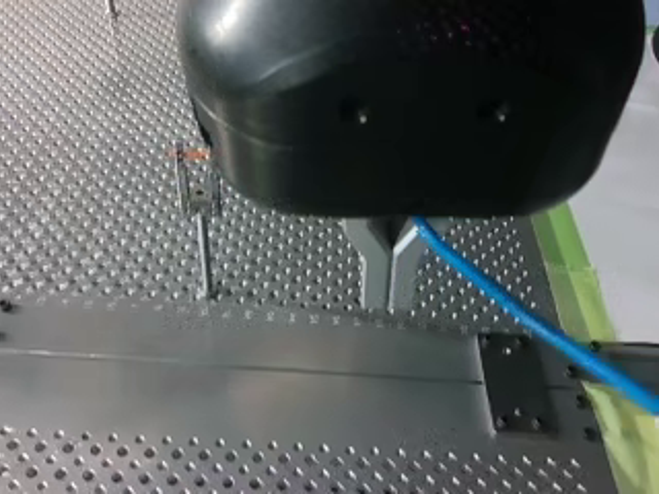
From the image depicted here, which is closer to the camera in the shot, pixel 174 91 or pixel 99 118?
pixel 99 118

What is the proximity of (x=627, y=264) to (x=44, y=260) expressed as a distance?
0.583 metres

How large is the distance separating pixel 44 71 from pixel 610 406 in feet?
2.420

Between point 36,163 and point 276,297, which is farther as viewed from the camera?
point 36,163

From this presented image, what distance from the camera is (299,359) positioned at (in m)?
0.537

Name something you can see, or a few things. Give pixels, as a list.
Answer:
- blue cable (555, 344)

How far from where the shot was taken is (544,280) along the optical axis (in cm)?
62.5

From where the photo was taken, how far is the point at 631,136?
825 mm

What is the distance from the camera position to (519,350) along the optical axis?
1.832ft

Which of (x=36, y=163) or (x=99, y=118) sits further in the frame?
(x=99, y=118)

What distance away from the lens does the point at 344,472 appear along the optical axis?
470 mm

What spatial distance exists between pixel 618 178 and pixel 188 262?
521 mm

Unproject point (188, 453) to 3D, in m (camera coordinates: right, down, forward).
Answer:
(-0.106, 0.156, 0.470)

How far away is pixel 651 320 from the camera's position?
0.609 m

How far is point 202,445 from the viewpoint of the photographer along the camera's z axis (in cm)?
47.6

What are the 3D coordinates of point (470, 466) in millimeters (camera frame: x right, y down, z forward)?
(111, 172, 485)

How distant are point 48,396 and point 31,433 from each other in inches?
1.22

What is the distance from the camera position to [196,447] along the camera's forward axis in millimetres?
474
